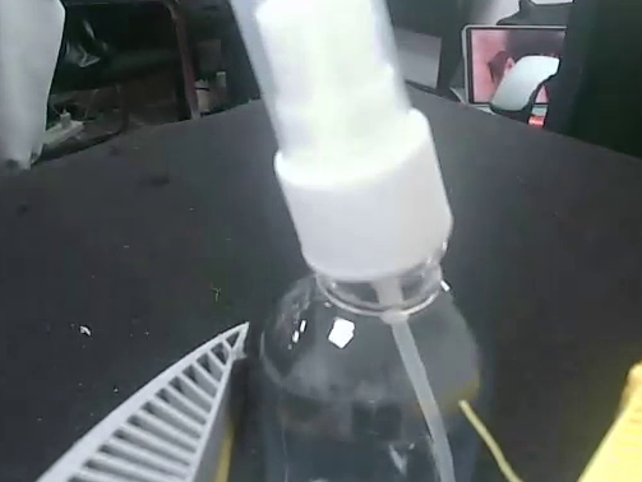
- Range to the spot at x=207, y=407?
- 10.1 cm
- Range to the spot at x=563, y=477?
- 18.2 cm
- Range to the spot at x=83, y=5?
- 111.6 cm
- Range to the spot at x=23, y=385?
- 20.3 cm
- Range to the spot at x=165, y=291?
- 24.5 cm
